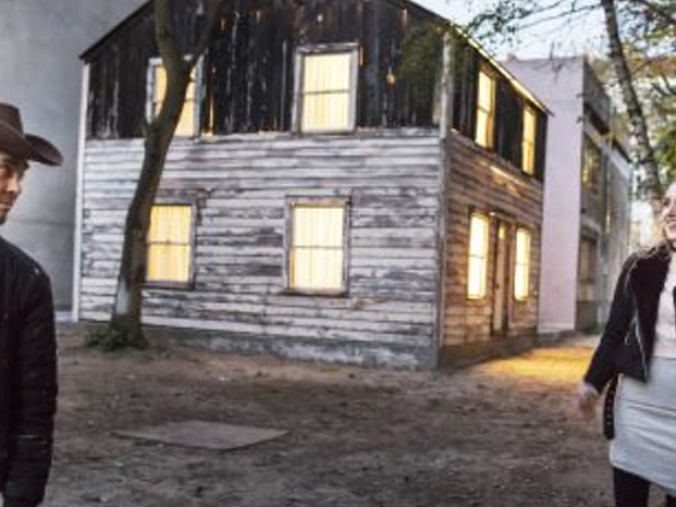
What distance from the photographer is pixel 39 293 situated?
239 centimetres

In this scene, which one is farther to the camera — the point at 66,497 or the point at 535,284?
the point at 535,284

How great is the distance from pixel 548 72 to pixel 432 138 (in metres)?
14.2

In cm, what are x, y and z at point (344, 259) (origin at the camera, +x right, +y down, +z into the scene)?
(12, 12, 1596)

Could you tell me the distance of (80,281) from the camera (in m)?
18.3

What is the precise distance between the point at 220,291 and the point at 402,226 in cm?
398

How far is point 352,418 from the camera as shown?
33.6 feet

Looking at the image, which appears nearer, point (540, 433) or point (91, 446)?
point (91, 446)

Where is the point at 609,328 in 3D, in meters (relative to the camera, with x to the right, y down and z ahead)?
(1.28, 0.35, 4.00)

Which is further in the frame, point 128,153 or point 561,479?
point 128,153

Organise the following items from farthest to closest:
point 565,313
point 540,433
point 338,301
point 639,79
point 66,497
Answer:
point 565,313 > point 639,79 > point 338,301 > point 540,433 > point 66,497

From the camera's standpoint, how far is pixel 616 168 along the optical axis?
36.0m

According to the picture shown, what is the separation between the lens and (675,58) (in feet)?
46.6

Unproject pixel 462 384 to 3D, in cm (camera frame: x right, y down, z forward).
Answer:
(204, 217, 1386)

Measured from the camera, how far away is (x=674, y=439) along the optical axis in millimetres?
3722

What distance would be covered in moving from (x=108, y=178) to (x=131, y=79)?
2196 millimetres

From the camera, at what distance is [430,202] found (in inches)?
605

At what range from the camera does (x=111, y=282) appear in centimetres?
1794

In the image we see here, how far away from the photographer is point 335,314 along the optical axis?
15.9 meters

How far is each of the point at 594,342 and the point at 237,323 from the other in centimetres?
1353

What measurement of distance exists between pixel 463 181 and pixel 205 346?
6117 mm

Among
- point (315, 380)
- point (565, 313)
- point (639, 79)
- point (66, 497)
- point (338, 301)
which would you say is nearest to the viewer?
point (66, 497)

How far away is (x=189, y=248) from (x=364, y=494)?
36.3 feet
